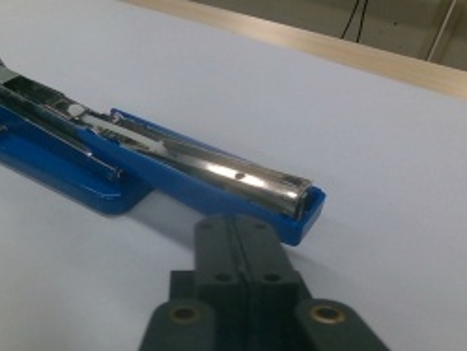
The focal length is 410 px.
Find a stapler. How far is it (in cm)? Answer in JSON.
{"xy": [126, 159], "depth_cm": 18.2}
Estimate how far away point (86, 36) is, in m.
0.344
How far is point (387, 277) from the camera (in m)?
0.169
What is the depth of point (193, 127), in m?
0.248
